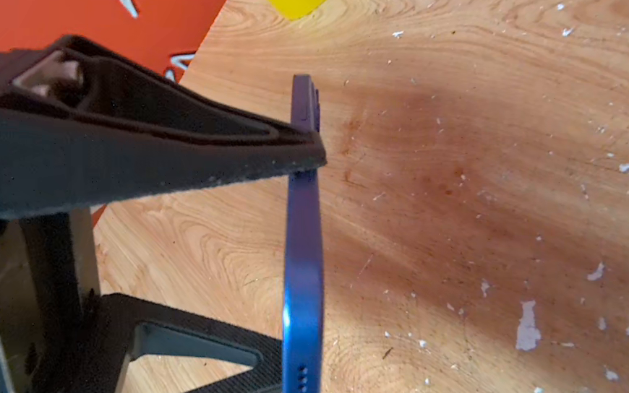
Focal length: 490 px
The camera sees the point at 574,97 at a depth of 9.0 inches.
The camera sees the scuffed wooden table at 601,73 at a depth of 8.9 inches.
The camera sees the point at 502,219 at a depth of 8.9 inches.
The camera sees the point at 14,161 at a depth of 3.6 inches.
The camera sees the point at 451,256 at a depth of 9.3 inches.
The camera sees the point at 160,14 at a depth of 23.2 inches.
Going straight from the point at 14,161 to the scuffed wooden table at 601,73 covers 9.3 inches.
The z-distance from the camera to the point at 515,122 is 9.6 inches.
